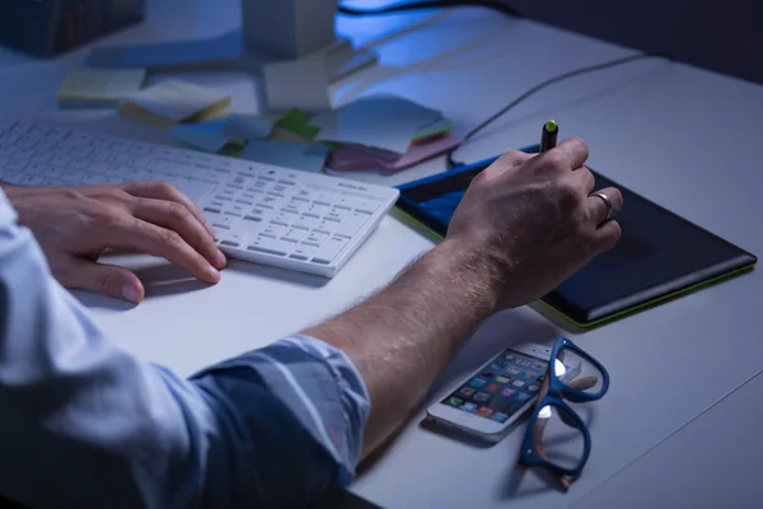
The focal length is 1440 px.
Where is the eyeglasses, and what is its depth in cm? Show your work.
Position in the image: (558, 419)
Edge pixels: (549, 474), (577, 346)
Apparent span = √((577 - 549)² + (474 - 346)²) = 131 px
Real span ≈ 10.1 cm
Distance = focal length × real span / apparent span = 1440 × 10.1 / 131 = 111.0 cm
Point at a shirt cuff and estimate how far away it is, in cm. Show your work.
Position in the image: (314, 393)
Edge pixels: (268, 345), (361, 453)
Apparent span = √((361 - 268)² + (453 - 345)²) = 143 px
Real span ≈ 10.7 cm
Distance = focal length × real span / apparent span = 1440 × 10.7 / 143 = 107.7 cm
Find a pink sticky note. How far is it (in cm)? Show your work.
Position in the image: (383, 158)
Edge pixels: (328, 164), (463, 140)
Apparent span = √((463 - 328)² + (164 - 140)²) = 137 px
Real span ≈ 13.8 cm
Distance = focal length × real span / apparent span = 1440 × 13.8 / 137 = 145.1 cm
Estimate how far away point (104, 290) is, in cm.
125.2
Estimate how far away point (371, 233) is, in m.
1.332
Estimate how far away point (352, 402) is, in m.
1.081
